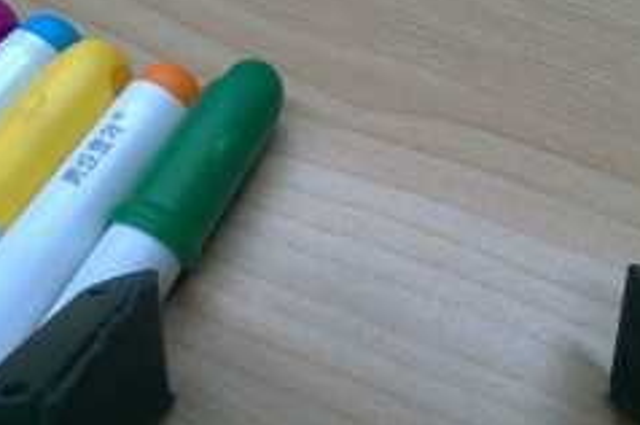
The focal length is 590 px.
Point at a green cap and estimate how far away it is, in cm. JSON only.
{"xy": [176, 200], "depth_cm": 9.2}
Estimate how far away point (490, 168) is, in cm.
12.7
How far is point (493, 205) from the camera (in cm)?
12.2
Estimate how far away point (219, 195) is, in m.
0.099
